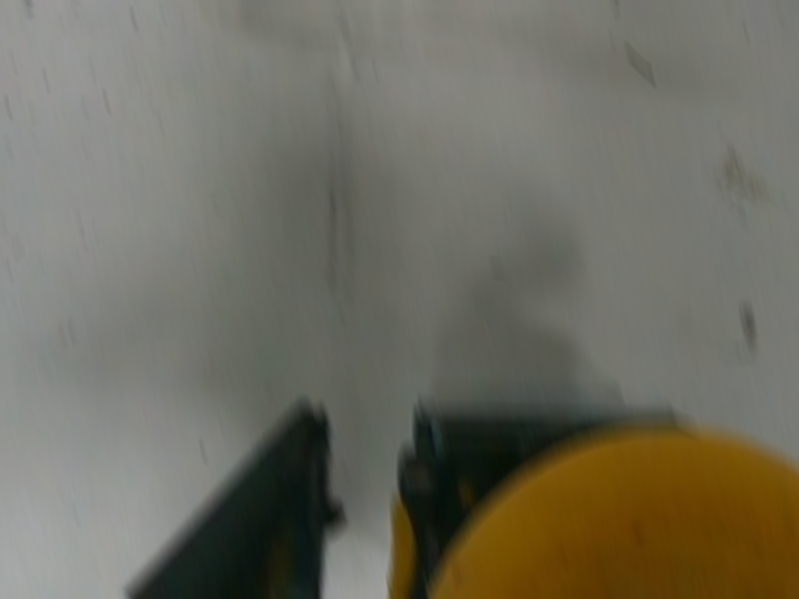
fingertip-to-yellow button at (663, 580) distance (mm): 38
